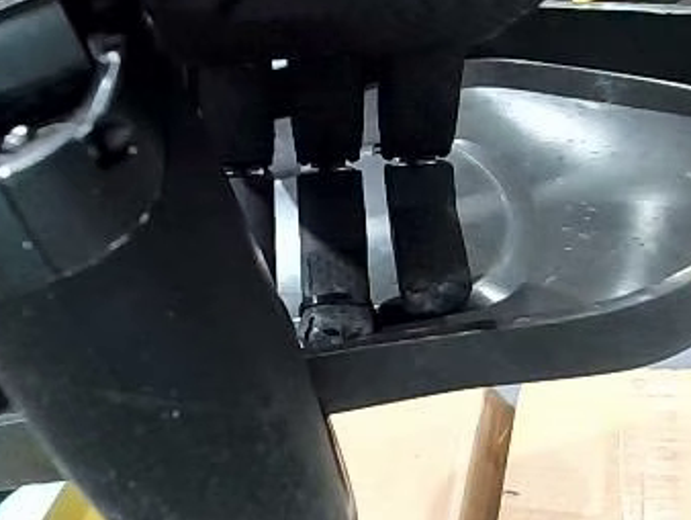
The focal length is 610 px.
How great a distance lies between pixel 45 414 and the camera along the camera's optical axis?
0.230 feet

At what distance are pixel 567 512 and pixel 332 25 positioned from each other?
504mm

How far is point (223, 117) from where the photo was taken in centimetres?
11.8

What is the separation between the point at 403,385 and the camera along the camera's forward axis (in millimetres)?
112

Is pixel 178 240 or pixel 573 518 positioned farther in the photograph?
pixel 573 518

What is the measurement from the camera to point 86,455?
0.074 metres

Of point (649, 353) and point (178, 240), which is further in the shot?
point (649, 353)

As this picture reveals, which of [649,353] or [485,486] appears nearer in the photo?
[649,353]

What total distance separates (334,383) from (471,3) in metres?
0.066

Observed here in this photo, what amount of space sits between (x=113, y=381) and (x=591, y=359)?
82 mm

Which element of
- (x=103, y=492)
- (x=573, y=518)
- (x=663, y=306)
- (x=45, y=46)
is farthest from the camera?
(x=573, y=518)

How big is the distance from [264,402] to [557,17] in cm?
17.3

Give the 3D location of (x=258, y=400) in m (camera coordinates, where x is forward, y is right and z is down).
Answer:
(0.079, -0.011, 0.018)

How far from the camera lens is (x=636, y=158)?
17.6 centimetres

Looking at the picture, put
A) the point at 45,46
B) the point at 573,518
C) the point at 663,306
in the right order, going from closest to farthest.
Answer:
1. the point at 45,46
2. the point at 663,306
3. the point at 573,518

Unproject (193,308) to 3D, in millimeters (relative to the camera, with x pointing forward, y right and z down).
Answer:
(71, -18, 6)

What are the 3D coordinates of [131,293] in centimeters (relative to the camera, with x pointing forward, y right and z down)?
(6.6, -2.4, 0.4)

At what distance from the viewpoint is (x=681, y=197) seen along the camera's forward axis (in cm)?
16.1

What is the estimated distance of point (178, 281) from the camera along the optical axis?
69 millimetres

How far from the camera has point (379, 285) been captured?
0.128m

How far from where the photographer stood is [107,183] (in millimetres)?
59

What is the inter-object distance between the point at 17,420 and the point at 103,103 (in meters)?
0.087

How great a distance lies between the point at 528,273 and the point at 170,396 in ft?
0.323
